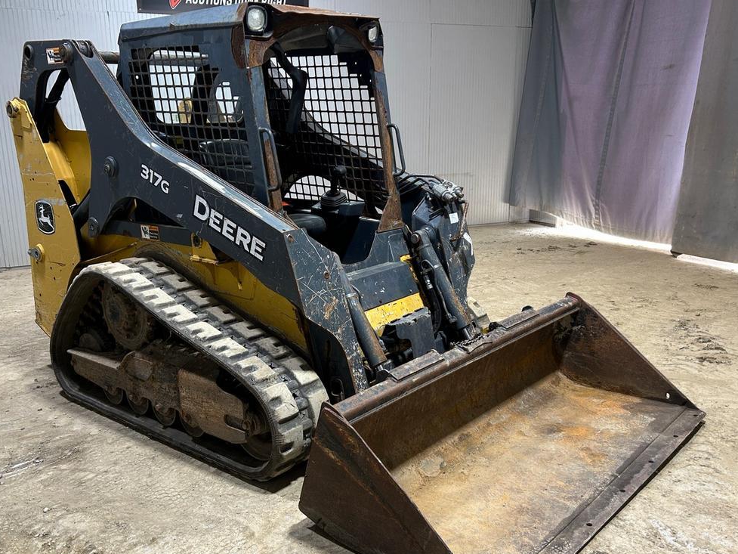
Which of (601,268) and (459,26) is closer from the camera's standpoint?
(601,268)

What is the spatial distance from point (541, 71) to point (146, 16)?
4.99 meters

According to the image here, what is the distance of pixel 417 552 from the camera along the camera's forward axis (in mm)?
2435

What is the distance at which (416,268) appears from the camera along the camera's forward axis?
3.93m

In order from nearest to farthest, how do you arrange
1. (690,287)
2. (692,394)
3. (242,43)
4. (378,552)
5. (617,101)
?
(378,552) < (242,43) < (692,394) < (690,287) < (617,101)

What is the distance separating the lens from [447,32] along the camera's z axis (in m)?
9.11

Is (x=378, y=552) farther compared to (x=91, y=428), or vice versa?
(x=91, y=428)

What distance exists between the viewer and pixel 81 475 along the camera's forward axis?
328cm

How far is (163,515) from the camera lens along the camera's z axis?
9.67 feet

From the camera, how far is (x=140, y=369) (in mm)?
3571

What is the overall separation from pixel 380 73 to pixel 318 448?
7.09 feet

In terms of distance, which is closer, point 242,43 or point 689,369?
point 242,43

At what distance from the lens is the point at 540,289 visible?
6584 mm

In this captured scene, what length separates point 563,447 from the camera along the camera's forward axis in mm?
3285

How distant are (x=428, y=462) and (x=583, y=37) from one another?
7.43 m

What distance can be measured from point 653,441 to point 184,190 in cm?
243

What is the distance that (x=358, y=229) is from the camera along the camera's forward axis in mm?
4140

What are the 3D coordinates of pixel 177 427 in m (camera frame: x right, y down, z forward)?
(-0.93, 0.73, 3.62)

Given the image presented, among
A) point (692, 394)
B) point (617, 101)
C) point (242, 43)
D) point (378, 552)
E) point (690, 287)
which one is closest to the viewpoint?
point (378, 552)

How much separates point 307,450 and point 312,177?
2161 millimetres

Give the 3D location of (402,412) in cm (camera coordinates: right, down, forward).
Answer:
(14, 54, 296)

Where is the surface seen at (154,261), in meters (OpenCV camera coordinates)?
(-1.09, -0.08, 3.81)

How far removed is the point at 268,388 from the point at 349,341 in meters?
0.42
